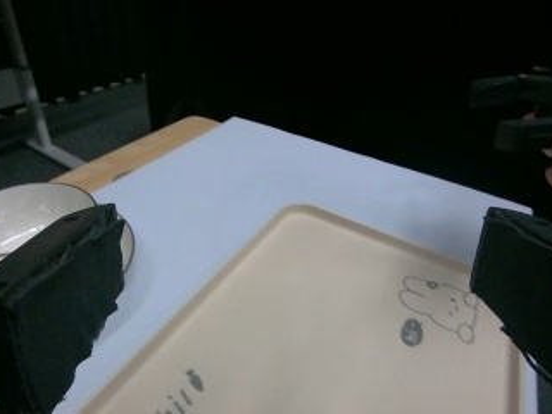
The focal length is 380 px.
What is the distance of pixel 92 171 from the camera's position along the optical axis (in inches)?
21.41

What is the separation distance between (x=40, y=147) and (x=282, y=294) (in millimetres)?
1754

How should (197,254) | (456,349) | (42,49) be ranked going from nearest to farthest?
(456,349) → (197,254) → (42,49)

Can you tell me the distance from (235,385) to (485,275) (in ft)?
0.782

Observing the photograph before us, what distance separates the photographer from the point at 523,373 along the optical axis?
11.97 inches

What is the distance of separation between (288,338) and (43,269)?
0.917ft

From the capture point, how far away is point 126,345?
0.301 m

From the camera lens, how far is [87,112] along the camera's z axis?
6.985 feet

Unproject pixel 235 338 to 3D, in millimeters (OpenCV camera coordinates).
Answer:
(-34, 111, 313)

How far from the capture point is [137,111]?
220.7 cm

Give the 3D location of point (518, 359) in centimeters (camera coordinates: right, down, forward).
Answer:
(20.2, 12.7, 31.7)

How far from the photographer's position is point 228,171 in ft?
1.779

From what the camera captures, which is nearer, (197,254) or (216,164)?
(197,254)

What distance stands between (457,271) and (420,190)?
167 mm

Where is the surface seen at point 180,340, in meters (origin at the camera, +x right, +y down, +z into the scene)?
(-0.079, 0.111, 0.306)

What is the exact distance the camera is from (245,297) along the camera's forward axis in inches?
13.84

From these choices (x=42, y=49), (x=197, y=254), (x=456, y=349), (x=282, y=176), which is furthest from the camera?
(x=42, y=49)

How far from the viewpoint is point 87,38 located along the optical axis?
7.084 ft

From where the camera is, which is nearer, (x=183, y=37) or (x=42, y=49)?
(x=183, y=37)

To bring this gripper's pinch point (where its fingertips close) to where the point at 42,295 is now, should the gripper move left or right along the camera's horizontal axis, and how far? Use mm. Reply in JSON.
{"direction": "left", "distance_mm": 45}

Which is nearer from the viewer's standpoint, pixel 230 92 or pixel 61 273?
pixel 61 273

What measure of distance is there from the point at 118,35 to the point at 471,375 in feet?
8.658

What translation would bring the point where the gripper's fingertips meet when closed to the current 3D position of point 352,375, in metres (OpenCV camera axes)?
(0.055, 0.126, 0.184)

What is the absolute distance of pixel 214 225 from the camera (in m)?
0.438

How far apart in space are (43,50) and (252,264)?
2200mm

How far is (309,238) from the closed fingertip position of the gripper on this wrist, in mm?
321

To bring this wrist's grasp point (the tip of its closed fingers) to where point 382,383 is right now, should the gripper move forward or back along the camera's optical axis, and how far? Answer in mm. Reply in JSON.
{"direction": "forward", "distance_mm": 181}
